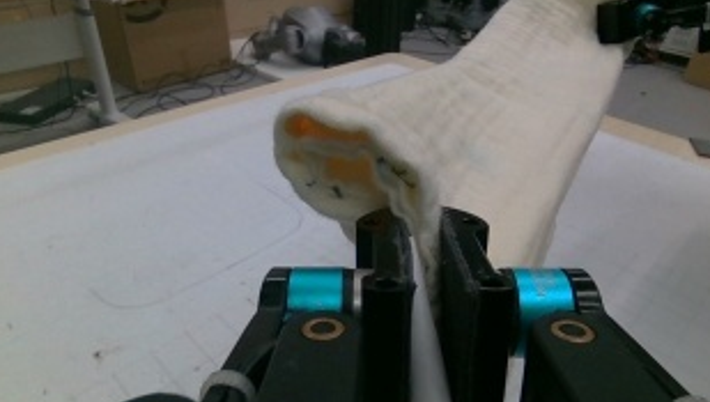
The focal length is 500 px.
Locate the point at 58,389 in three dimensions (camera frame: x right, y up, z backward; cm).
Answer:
(-14.1, -9.0, -23.5)

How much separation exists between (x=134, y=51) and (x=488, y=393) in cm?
251.9

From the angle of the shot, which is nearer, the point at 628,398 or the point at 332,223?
the point at 628,398

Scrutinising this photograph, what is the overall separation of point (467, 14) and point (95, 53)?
8.621 ft

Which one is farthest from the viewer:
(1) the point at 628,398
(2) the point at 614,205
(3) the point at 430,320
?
(2) the point at 614,205

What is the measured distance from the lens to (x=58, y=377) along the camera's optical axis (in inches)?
9.48

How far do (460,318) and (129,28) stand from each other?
8.153 ft

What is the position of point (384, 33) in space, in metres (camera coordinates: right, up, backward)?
(0.092, 0.510, -1.547)

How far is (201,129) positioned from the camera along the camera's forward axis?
488 mm

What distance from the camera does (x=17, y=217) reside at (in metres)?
0.357

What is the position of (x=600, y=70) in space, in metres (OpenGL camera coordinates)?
(0.134, 0.071, -0.271)

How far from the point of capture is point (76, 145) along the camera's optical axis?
45.8 centimetres

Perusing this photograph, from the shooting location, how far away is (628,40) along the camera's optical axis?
0.980 feet

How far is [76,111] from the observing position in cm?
215.0

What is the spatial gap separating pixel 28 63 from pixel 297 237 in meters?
1.816

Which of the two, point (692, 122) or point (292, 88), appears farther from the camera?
point (692, 122)

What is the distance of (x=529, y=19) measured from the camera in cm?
27.5

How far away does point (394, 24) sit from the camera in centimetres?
154.5

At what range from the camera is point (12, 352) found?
0.253 metres

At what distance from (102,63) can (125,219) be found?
5.751ft

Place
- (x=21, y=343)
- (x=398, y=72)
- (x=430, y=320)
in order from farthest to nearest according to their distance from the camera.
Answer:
(x=398, y=72) > (x=21, y=343) > (x=430, y=320)

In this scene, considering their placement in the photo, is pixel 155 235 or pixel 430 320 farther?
pixel 155 235

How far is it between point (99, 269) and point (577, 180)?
14.75 inches
